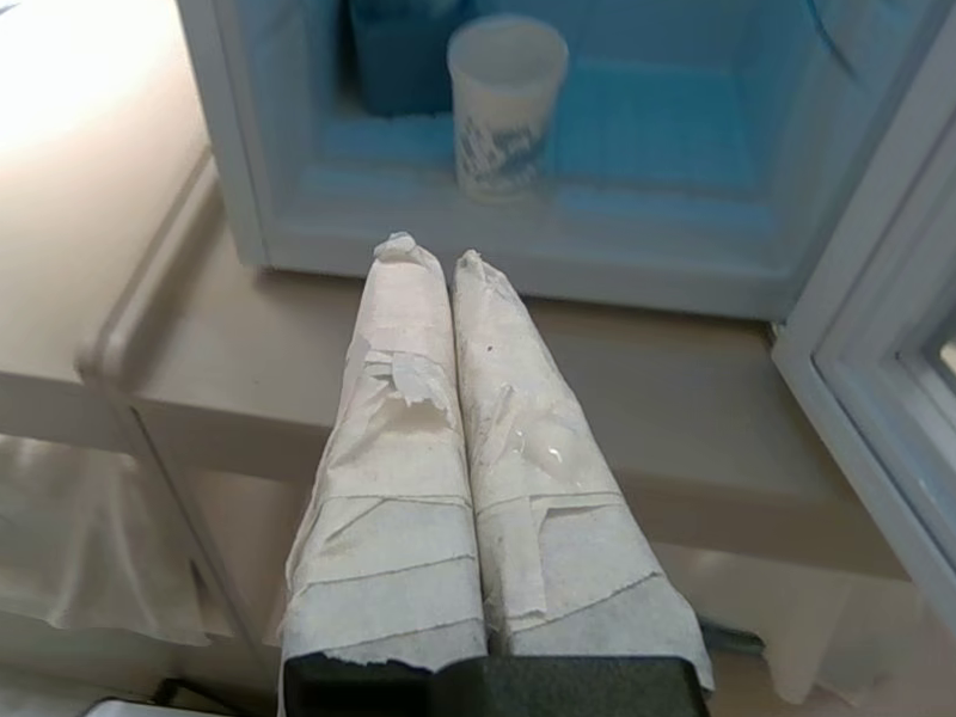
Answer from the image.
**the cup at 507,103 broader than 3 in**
No

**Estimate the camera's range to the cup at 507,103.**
~44.1 cm

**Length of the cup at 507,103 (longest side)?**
~11.0 cm

